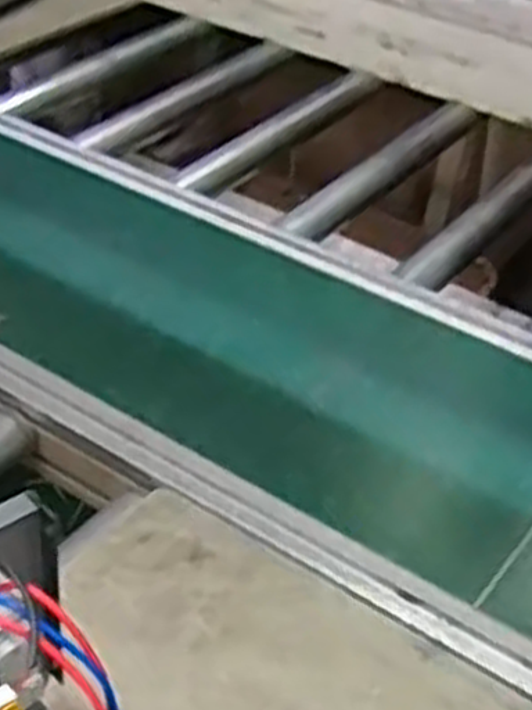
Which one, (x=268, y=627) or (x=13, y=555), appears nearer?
(x=13, y=555)

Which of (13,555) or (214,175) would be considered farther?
(214,175)

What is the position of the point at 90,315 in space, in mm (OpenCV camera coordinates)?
(-165, -37, 994)

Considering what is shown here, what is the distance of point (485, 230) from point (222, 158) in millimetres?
338

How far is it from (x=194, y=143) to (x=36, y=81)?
318mm

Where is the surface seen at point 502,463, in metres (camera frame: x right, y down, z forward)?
(0.201, 0.095, 0.931)

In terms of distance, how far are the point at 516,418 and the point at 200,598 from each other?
353mm

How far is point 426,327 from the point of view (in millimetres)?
1005

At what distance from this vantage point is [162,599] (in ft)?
2.392

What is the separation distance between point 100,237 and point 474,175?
84.6 cm

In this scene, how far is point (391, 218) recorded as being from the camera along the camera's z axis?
5.755 ft

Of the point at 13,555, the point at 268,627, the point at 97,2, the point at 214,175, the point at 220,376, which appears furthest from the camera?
the point at 97,2

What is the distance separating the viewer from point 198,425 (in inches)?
35.07

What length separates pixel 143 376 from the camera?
92.8 cm

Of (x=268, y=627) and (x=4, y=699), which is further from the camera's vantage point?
(x=268, y=627)

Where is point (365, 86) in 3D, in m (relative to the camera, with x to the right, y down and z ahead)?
(0.132, -0.363, 1.513)

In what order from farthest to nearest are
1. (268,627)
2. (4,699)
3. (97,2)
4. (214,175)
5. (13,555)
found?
(97,2)
(214,175)
(268,627)
(13,555)
(4,699)

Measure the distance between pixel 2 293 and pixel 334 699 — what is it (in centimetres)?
52.8

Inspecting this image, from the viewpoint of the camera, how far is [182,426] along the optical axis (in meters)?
0.889

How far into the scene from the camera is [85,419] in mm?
890

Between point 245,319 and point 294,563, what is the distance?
0.286 meters

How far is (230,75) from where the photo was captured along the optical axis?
4.969 feet

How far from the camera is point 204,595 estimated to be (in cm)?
73.9
